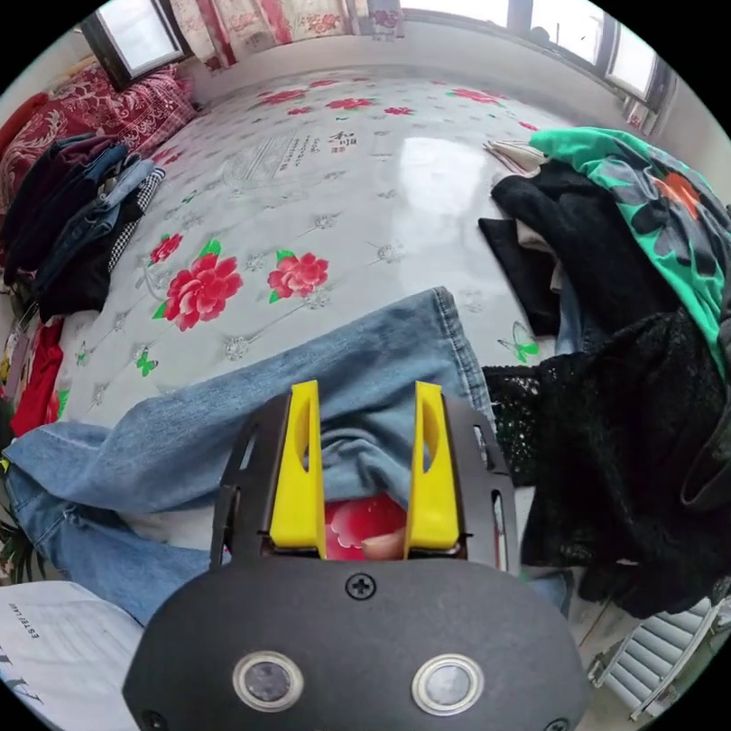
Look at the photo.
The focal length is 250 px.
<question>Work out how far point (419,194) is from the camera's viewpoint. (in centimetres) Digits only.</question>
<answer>36.5</answer>
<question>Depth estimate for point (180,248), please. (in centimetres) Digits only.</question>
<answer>36.6</answer>
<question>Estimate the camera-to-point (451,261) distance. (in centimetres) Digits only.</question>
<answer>31.5</answer>
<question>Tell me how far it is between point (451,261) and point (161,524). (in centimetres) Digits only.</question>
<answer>51.4</answer>
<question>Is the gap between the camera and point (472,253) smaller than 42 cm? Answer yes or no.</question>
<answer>Yes.</answer>
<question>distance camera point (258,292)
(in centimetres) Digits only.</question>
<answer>31.4</answer>
